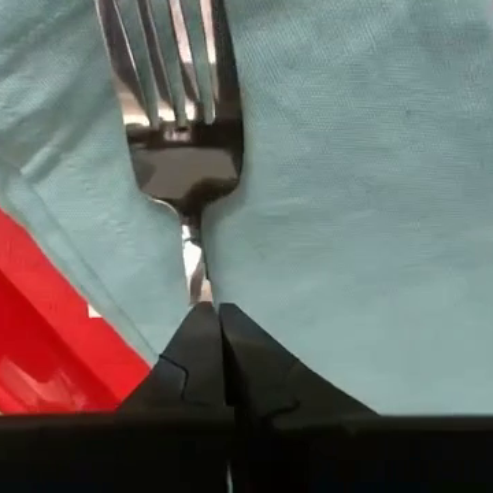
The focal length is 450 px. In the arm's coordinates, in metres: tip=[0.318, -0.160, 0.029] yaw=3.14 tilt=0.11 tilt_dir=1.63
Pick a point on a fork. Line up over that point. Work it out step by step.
Fork: pixel (173, 96)
Where the gripper would land: (216, 278)
Error right in the picture ≈ -0.012 m
Error up in the picture ≈ 0.052 m
Picture right, in the arm's axes = (cos(yaw), sin(yaw)) = (cos(3.14), sin(3.14)) = (-1.000, 0.002)
Picture up, in the arm's axes = (-sin(yaw), cos(yaw)) = (-0.002, -1.000)
Move = error right · picture right + error up · picture up = -0.012 · (-1.000, 0.002) + 0.052 · (-0.002, -1.000) = (0.012, -0.052) m
Target = tip + move = (0.318, -0.160) + (0.012, -0.052) = (0.330, -0.212) m
Distance to move = √(0.012² + (-0.052)²) = 0.053 m
Lined up before moving (within 0.02 m)? 0.053 ≥ 0.02, so no
